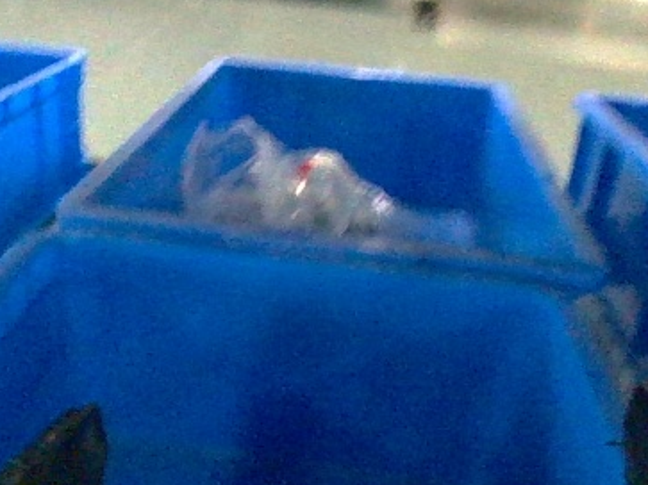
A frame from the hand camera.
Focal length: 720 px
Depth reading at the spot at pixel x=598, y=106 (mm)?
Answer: 818 mm
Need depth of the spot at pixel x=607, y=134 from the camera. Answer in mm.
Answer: 736 mm
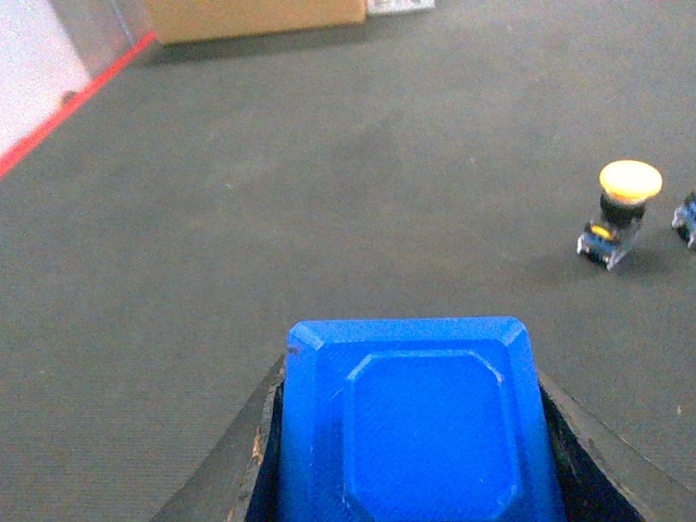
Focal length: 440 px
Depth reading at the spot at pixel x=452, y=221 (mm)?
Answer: 430 mm
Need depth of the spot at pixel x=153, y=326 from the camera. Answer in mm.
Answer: 385 mm
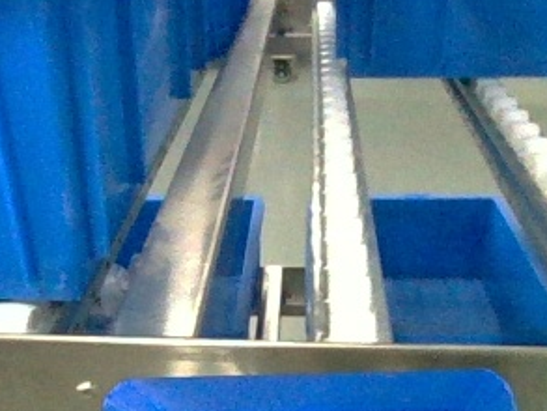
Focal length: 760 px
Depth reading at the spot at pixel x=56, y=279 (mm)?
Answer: 370 mm
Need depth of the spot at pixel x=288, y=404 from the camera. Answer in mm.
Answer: 69 mm
